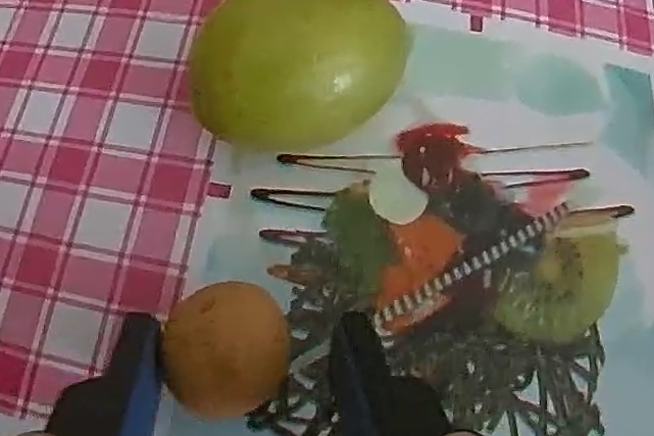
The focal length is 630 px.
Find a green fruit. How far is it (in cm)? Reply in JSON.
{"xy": [296, 61], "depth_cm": 12.4}
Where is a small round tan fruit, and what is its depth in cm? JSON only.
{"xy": [222, 333], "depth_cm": 11.3}
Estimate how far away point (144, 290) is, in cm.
13.9
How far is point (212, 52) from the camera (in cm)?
12.8
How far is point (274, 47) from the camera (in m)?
0.124
